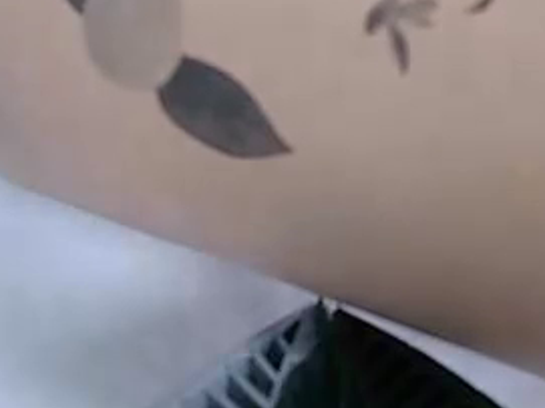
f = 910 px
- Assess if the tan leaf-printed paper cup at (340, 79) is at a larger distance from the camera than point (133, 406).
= No
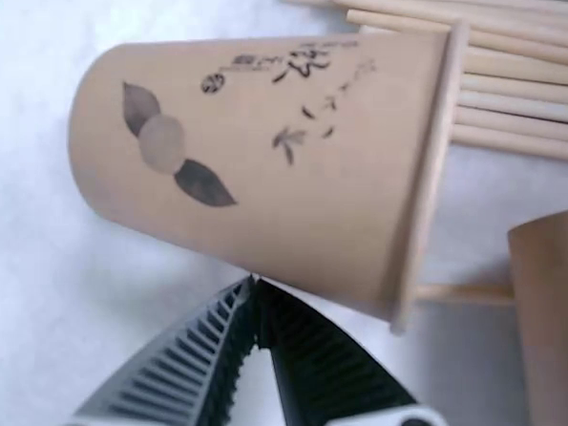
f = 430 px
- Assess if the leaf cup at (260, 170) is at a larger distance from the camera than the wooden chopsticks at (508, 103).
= No
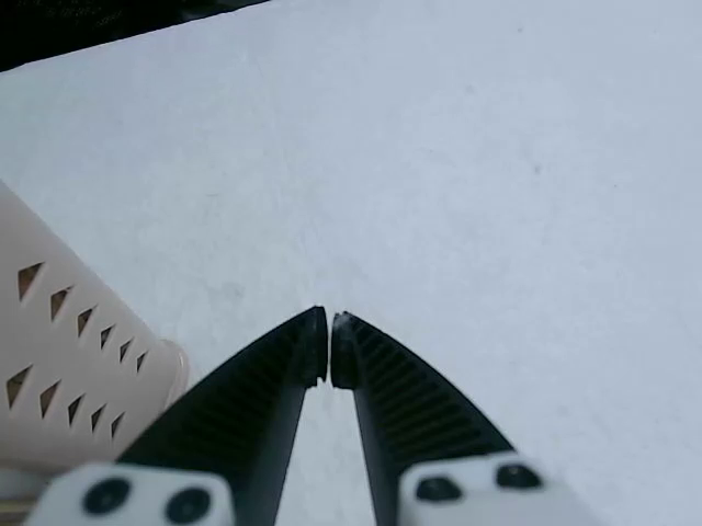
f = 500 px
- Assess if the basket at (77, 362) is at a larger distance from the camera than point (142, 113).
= No
